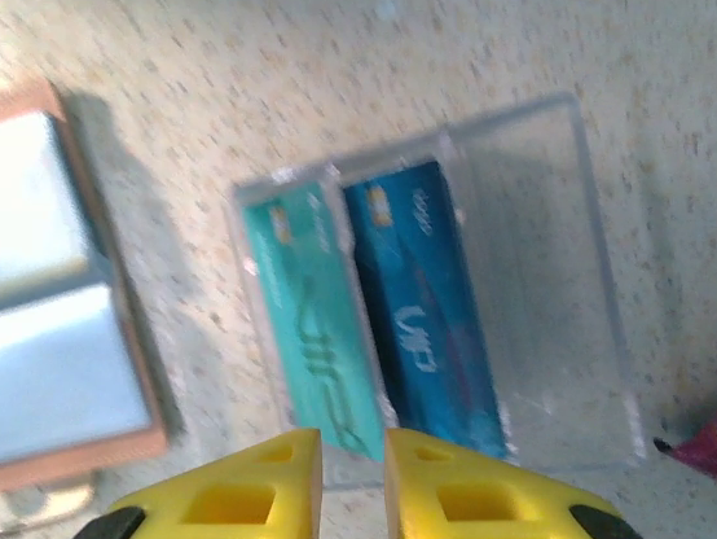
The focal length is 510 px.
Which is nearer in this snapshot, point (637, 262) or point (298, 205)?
point (298, 205)

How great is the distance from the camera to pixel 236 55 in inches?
7.64

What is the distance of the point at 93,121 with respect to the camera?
20.1 centimetres

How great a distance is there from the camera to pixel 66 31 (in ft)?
0.647

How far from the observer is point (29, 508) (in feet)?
0.741

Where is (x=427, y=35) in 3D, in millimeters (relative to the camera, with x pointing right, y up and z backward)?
(26, 87, -188)

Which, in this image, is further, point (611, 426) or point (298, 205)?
point (611, 426)

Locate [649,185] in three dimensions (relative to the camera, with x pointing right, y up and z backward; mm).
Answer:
(108, 31, -190)

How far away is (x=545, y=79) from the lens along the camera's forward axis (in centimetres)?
18.8

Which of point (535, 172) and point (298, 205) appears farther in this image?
point (535, 172)

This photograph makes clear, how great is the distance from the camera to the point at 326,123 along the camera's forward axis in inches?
7.68

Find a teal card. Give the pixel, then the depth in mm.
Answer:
(317, 325), 171 mm

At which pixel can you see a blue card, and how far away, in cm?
[427, 299], 15.4 cm

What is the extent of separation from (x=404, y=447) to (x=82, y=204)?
175 mm

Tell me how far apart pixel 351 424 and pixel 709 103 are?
0.172m

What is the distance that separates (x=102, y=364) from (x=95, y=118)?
0.328 ft

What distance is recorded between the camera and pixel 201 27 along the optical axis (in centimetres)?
19.4

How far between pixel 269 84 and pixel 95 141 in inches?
2.99

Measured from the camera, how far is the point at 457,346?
151 millimetres
